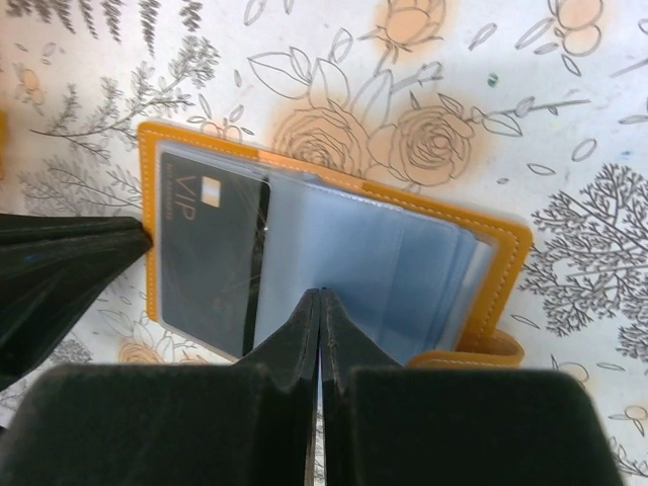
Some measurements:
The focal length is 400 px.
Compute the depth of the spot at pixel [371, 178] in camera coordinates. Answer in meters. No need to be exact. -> 0.14
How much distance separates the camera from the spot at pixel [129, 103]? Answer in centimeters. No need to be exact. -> 17
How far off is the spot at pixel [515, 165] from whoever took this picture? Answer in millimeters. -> 124
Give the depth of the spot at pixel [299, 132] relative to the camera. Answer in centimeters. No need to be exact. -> 15
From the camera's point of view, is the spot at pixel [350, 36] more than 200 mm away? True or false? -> False
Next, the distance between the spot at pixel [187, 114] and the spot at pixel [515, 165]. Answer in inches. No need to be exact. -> 5
